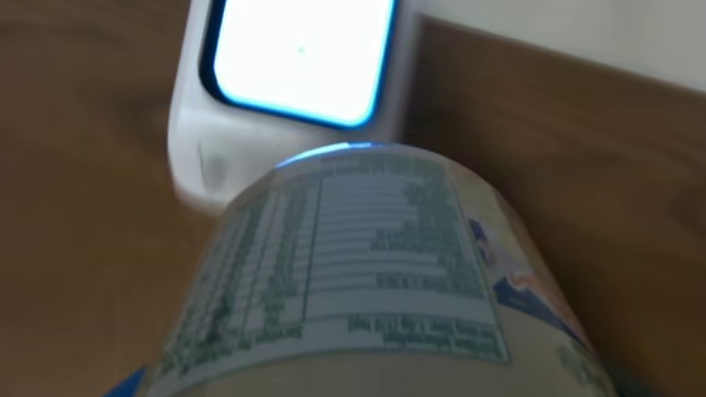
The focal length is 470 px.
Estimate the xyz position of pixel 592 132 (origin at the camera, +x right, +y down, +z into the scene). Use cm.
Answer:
(15.3, -4.2, 29.6)

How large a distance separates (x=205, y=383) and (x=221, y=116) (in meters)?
0.136

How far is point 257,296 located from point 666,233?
0.303m

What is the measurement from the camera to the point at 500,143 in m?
0.279

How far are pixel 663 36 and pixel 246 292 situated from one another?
36.2cm

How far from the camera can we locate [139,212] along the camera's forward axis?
22.4cm

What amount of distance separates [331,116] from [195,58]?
5.4cm

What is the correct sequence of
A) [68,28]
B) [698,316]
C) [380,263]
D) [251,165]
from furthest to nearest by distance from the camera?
[698,316] > [68,28] > [251,165] > [380,263]

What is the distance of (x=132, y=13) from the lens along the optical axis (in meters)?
0.253

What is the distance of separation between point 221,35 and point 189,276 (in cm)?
11.1

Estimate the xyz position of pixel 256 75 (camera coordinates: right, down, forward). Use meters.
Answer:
(-0.037, -0.047, 0.179)

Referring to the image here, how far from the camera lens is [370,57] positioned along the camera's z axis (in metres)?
0.185

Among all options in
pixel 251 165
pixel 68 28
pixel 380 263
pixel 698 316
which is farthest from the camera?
pixel 698 316

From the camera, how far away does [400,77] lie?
18.9 cm

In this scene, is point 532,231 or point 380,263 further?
point 532,231

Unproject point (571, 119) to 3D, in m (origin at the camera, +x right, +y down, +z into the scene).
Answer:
(0.139, -0.051, 0.295)

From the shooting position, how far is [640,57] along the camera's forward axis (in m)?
0.309

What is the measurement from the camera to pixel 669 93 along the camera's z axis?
319mm

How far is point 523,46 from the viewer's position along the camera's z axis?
0.303 meters

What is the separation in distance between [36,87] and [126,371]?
0.145 m

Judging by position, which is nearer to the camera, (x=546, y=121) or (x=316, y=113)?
(x=316, y=113)

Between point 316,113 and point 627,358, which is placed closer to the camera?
point 316,113

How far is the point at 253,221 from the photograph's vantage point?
81 mm
